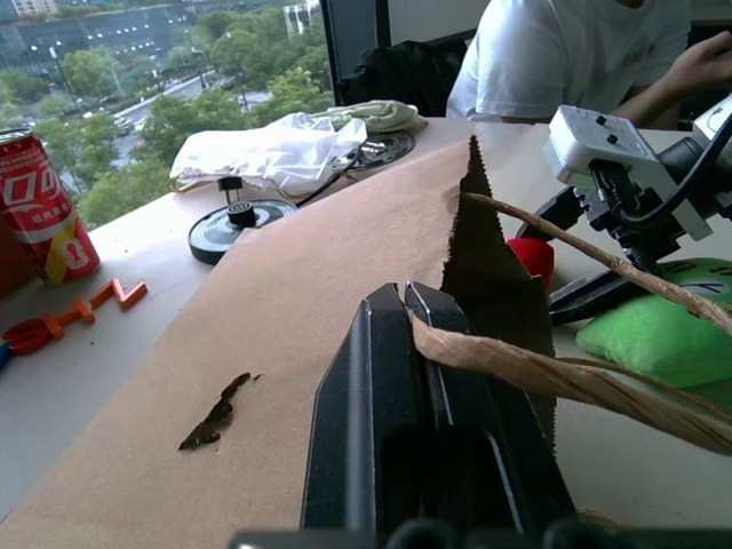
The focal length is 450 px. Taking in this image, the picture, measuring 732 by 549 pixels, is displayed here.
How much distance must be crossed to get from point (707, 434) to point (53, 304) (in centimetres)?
49.9

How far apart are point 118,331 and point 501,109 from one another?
750 millimetres

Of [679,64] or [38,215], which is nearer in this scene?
[38,215]

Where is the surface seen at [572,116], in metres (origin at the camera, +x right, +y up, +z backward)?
(0.120, 0.094, -0.253)

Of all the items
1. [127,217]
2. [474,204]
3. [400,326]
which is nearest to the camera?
[400,326]

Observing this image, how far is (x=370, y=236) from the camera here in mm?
162

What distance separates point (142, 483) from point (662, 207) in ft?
0.811

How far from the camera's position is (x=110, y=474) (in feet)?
0.454

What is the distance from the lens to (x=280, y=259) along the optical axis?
0.197 metres

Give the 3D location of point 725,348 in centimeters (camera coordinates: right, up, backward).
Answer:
(17.2, -3.2, -21.0)

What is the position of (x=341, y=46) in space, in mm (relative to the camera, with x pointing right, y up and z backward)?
(-44, 500, -949)

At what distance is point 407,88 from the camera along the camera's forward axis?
34.96 inches

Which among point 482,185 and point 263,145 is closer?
point 482,185

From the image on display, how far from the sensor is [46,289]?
1.467 ft

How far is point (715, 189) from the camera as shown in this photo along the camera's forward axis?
22.3 cm

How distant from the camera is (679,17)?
86.9cm

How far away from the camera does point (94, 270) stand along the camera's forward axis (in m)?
0.470

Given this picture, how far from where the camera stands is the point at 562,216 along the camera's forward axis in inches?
11.84

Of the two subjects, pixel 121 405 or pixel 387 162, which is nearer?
pixel 121 405

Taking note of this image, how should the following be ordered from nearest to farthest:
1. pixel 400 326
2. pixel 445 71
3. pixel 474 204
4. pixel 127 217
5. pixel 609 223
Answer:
pixel 400 326 → pixel 474 204 → pixel 609 223 → pixel 127 217 → pixel 445 71

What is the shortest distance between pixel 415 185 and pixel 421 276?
0.053m

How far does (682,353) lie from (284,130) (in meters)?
0.526

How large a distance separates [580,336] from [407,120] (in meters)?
0.558
